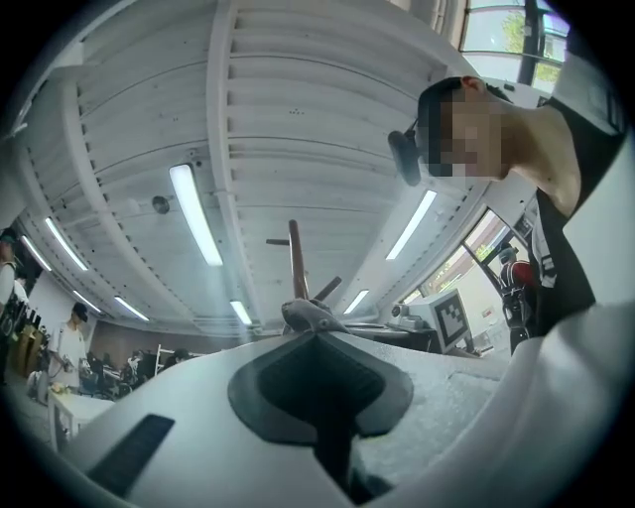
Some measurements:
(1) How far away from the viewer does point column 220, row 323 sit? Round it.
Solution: 3.33 m
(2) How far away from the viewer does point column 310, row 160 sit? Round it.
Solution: 1.36 m
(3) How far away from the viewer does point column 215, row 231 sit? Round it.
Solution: 1.70 m
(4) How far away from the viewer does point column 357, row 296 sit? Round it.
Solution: 3.25 m
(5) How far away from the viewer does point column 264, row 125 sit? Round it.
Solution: 1.04 m
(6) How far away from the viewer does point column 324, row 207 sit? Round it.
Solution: 1.80 m
